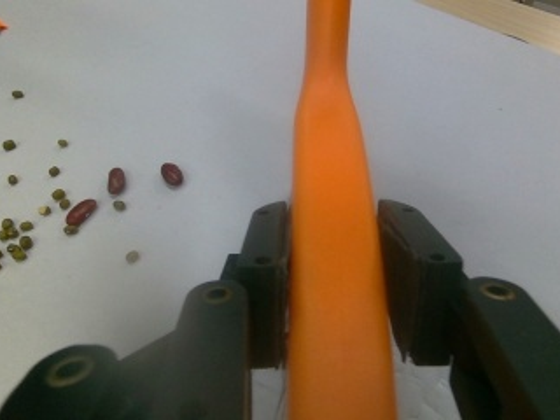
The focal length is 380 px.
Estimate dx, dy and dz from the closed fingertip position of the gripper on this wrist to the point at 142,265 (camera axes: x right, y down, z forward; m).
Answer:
(-0.073, 0.017, 0.054)

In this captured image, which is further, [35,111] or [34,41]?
[34,41]

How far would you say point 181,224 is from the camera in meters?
0.178

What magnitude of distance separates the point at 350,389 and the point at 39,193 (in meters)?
0.181

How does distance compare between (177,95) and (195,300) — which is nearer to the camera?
(195,300)

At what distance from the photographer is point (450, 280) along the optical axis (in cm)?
6.9

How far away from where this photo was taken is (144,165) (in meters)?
0.198

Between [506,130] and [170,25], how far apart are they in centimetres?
23.3

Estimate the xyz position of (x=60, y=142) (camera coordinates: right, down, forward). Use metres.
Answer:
(-0.115, -0.036, 0.205)

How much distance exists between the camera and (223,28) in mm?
271

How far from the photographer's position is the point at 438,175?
0.633ft

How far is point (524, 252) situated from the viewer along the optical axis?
0.548 feet

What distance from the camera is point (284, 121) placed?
216 mm

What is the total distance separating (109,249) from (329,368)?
0.431 ft

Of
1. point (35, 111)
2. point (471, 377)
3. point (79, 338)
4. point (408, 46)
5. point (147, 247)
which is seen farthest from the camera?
point (408, 46)

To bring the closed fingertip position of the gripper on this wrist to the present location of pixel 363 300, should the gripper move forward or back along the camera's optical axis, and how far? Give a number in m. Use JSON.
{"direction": "back", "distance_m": 0.037}

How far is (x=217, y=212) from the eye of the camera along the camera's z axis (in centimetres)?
18.1

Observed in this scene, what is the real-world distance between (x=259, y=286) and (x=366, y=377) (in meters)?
0.026

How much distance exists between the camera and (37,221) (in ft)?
0.587

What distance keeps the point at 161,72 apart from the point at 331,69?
172 mm

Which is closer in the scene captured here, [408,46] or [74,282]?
[74,282]

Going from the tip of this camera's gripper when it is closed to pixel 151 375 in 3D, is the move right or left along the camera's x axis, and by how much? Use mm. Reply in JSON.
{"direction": "left", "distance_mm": 35}

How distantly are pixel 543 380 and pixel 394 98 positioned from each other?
0.205 meters

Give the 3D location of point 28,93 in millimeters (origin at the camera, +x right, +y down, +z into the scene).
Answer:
(-148, -69, 231)

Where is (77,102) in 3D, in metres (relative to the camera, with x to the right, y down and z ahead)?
(-0.117, -0.063, 0.226)

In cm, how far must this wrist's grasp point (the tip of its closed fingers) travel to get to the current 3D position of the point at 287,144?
10.3

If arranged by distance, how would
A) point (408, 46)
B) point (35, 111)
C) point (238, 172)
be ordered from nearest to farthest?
point (238, 172) → point (35, 111) → point (408, 46)
